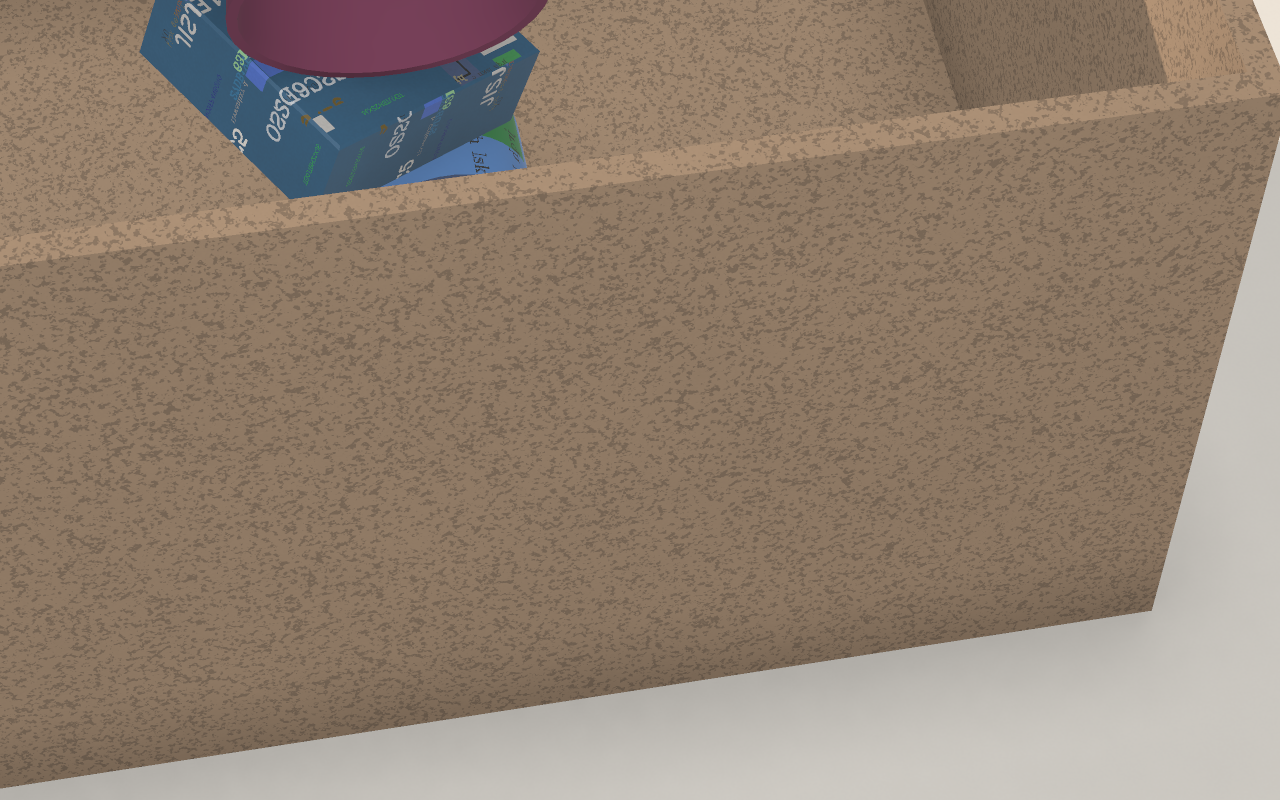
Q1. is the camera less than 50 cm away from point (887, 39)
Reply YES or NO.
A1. NO.

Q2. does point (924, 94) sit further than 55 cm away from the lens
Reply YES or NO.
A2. YES.

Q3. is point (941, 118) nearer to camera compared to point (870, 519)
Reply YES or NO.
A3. YES.

